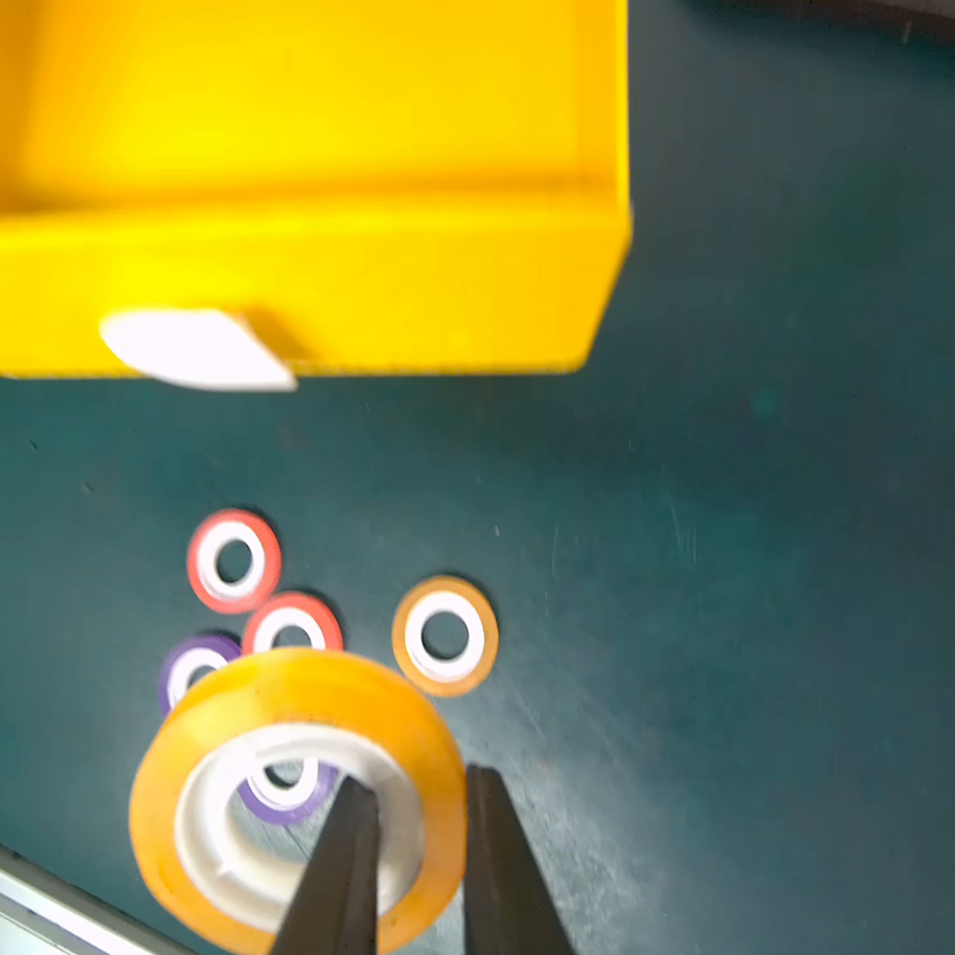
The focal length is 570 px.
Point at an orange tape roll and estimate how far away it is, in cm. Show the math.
Location: (443, 594)
Edge pixels: (393, 636), (497, 636)
Size in the image = 497 - 393 = 104 px
Actual size: about 5.4 cm
Distance = focal length * actual size / size in the image = 570 * 5.4 / 104 = 29.6 cm
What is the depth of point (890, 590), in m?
0.266
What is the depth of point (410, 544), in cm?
31.0
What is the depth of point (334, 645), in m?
0.306
